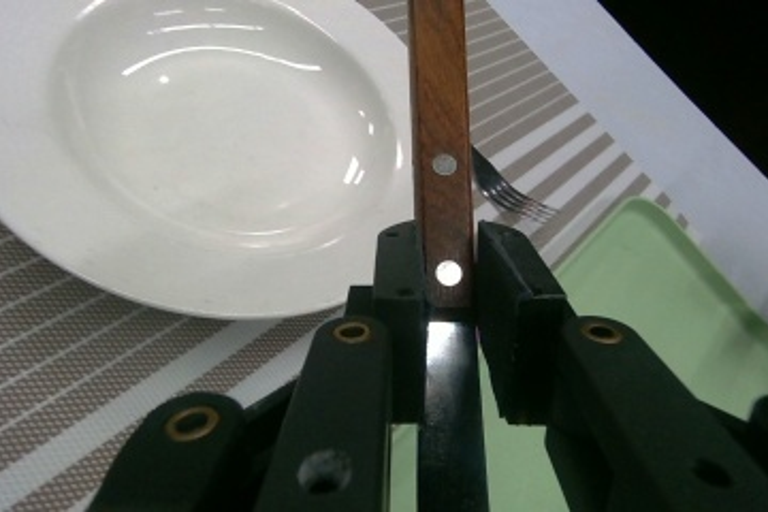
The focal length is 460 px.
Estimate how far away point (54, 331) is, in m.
0.17
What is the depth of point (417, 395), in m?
0.08
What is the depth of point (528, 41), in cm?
40.7
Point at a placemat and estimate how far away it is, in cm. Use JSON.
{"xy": [69, 357], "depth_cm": 17.0}
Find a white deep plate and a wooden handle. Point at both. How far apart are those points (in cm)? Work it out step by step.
White deep plate: pixel (180, 131), depth: about 22.1 cm
Wooden handle: pixel (436, 45), depth: about 10.2 cm
Gap in the image plane: about 11.4 cm
Depth gap = 22.1 - 10.2 = 11.9 cm
Straight-line distance = sqrt(gap in the image plane^2 + depth gap^2) = sqrt(11.4^2 + 11.9^2) = 16.5 cm
